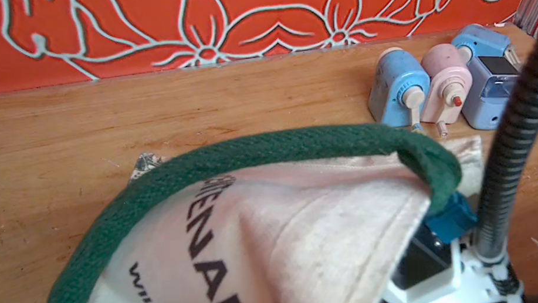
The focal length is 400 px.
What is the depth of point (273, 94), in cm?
55.7
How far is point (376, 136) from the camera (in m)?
0.12
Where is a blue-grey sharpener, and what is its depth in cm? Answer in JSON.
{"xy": [402, 82], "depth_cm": 48.4}
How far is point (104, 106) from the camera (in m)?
0.50
